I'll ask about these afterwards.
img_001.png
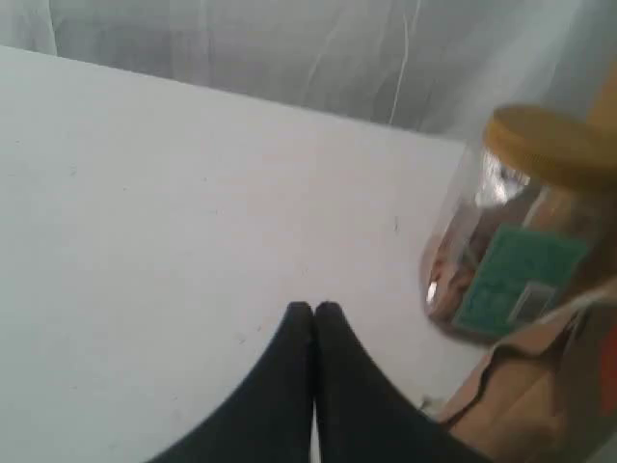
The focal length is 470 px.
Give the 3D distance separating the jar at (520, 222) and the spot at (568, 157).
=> approx. 0.050 metres
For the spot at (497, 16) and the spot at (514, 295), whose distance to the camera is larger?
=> the spot at (497, 16)
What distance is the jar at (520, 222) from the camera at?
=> approx. 0.321 metres
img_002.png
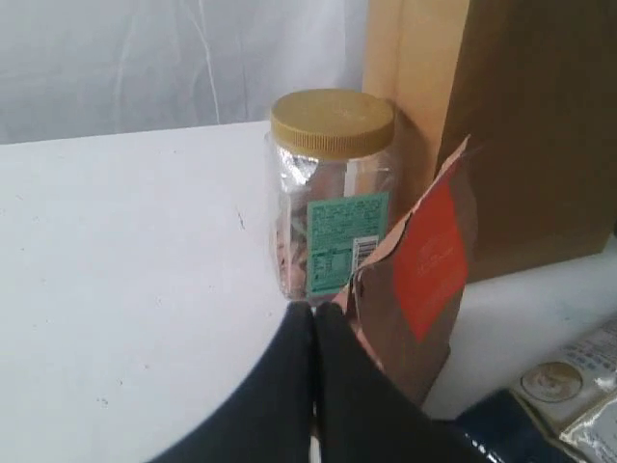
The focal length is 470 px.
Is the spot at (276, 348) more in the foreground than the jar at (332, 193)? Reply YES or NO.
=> YES
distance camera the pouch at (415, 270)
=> approx. 0.251 metres
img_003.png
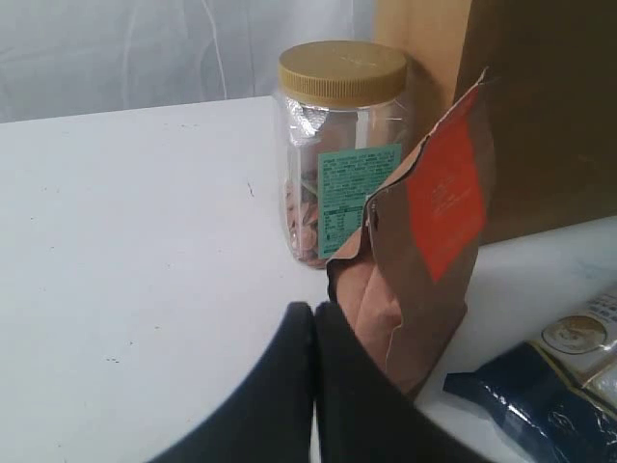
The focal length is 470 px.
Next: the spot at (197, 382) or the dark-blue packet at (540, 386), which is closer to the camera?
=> the dark-blue packet at (540, 386)
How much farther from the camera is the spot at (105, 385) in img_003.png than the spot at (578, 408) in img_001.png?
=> 0.092 metres
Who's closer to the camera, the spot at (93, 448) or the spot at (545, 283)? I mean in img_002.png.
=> the spot at (93, 448)
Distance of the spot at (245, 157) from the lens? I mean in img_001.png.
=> approx. 0.572 metres
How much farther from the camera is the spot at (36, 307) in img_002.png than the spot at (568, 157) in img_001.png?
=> 0.097 metres
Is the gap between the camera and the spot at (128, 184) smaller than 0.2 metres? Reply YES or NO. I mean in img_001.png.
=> NO
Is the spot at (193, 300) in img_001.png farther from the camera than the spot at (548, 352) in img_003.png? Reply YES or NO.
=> YES
